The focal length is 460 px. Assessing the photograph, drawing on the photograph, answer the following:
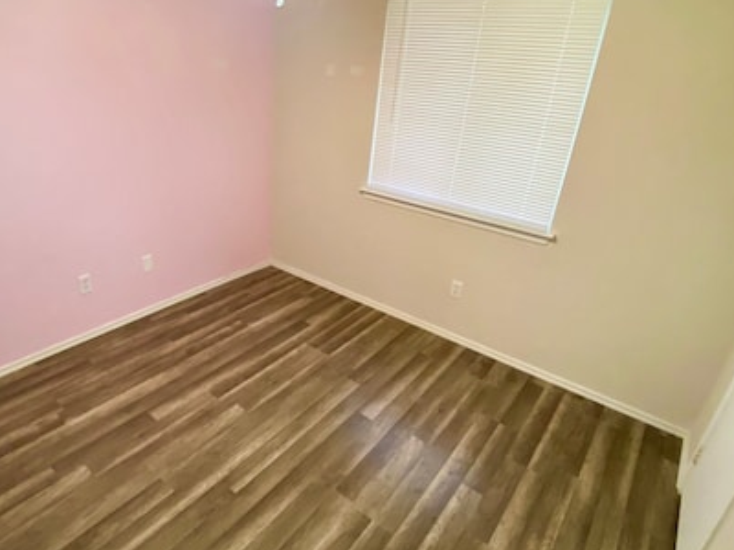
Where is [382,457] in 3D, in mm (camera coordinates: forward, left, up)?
(2161, -55, -834)

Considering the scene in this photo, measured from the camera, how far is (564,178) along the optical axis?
2.50 m

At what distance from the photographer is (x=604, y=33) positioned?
222 centimetres

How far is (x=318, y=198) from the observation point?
340cm

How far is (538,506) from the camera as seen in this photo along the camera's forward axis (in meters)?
2.04

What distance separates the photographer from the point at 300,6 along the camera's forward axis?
9.76ft

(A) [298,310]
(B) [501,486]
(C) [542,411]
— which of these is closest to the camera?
(B) [501,486]

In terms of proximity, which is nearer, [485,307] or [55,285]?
[55,285]

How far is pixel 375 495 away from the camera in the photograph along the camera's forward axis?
1974mm

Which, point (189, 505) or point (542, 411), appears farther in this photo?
point (542, 411)

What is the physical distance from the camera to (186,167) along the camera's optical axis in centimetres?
289

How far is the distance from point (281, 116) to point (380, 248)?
1.22 meters

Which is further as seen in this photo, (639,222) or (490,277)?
(490,277)

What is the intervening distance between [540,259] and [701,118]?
937 mm

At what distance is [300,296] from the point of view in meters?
3.44

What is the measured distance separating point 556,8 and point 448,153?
2.85 ft

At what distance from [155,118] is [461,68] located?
5.87 ft

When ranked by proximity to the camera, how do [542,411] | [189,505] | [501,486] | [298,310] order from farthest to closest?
[298,310]
[542,411]
[501,486]
[189,505]

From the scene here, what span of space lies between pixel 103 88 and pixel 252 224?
4.87 ft

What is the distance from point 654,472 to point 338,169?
2.43m

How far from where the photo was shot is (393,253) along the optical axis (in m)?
3.20

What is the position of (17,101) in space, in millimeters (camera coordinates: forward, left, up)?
(1986, 1648, 817)

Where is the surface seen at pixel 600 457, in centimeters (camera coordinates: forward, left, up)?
(236, -109, -87)
